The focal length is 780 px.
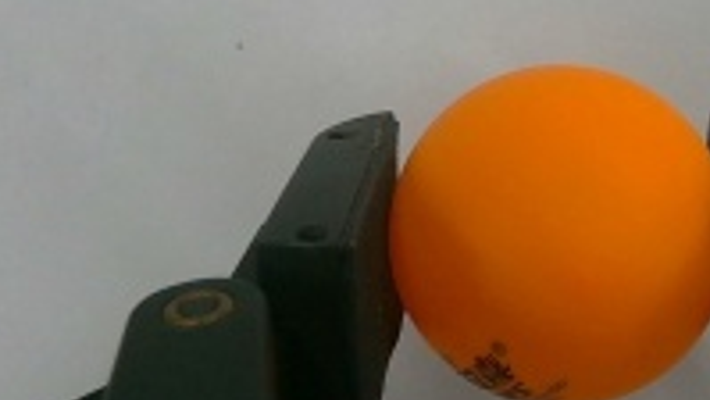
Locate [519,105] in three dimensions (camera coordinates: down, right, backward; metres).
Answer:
(-0.011, 0.020, -0.090)

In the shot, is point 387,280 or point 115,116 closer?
point 387,280

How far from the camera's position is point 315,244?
7.8 cm

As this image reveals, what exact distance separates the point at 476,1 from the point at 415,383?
69 millimetres

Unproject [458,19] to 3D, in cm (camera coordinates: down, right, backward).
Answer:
(-3.3, 1.9, -13.9)

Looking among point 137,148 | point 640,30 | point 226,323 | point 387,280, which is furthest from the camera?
point 137,148

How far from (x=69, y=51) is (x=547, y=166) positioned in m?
0.104

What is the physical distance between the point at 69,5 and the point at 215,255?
55 millimetres

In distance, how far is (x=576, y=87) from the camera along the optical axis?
0.296 feet

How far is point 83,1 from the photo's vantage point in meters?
0.155

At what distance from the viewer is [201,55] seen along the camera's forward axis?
14.9 cm

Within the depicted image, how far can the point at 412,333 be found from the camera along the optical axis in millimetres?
138

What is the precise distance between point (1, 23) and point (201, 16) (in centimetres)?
3.8

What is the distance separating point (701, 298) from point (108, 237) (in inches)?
4.21

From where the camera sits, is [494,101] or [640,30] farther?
[640,30]

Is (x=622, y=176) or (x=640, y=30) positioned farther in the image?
(x=640, y=30)

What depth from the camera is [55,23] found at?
0.156m

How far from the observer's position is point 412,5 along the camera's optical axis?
0.462 ft

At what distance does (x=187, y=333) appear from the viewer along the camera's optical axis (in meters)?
0.073

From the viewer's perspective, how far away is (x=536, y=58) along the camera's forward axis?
0.443 feet

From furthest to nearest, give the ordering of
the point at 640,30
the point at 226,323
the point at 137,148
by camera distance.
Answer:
the point at 137,148 > the point at 640,30 > the point at 226,323

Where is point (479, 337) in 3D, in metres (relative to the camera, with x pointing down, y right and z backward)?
(0.016, 0.015, -0.089)

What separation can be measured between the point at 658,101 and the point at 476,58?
0.051 meters
